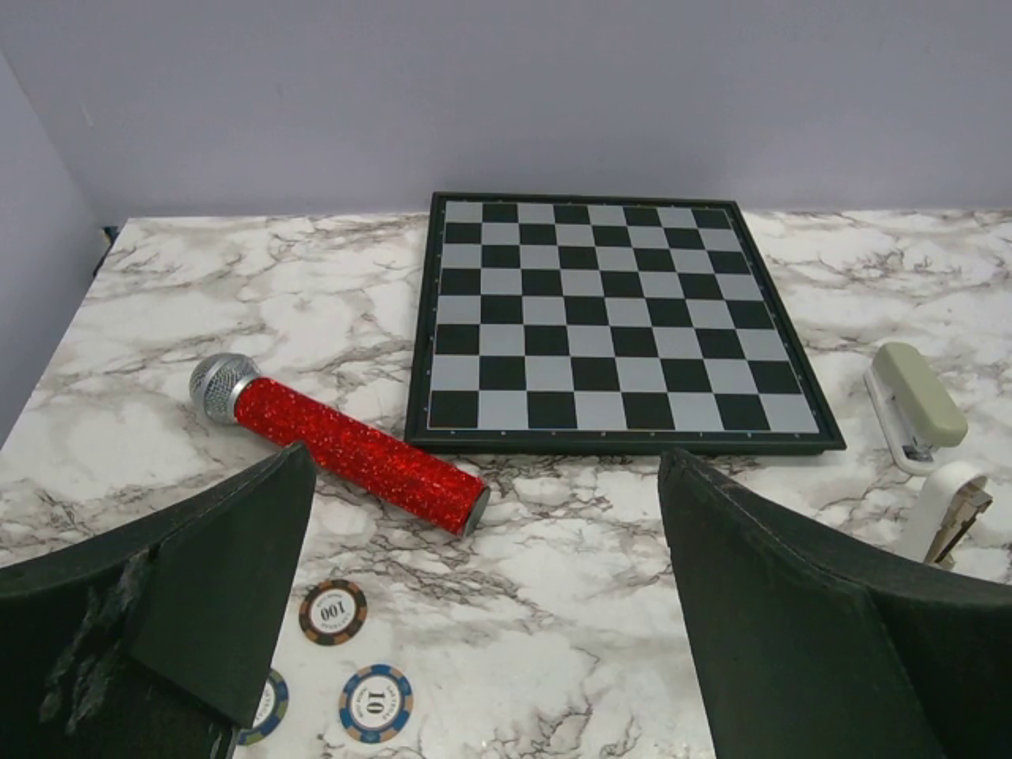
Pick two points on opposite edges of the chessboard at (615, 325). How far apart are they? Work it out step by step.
Physical size ≈ 31.2 cm
Edge pixels: (420, 322), (793, 328)
Size in pixels = √((793 - 420)² + (328 - 322)²) = 373 px
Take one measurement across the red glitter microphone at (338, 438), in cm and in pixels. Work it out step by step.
Physical size ≈ 3.8 cm
Edge pixels: (325, 469), (349, 417)
Size in pixels = √((349 - 325)² + (469 - 417)²) = 57 px
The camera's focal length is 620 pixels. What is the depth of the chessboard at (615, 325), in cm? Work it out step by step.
Distance = focal length · physical size / size in pixels = 620 · 31.2 / 373 = 51.9 cm
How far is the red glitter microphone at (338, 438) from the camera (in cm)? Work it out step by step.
Distance = focal length · physical size / size in pixels = 620 · 3.8 / 57 = 41.3 cm
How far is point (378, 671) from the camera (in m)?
0.349
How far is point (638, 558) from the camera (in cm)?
40.2
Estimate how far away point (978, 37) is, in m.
0.561
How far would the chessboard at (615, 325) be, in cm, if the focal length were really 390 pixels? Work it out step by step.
Distance = focal length · physical size / size in pixels = 390 · 31.2 / 373 = 32.6 cm
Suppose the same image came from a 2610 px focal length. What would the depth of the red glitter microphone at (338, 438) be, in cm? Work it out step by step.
Distance = focal length · physical size / size in pixels = 2610 · 3.8 / 57 = 174.0 cm
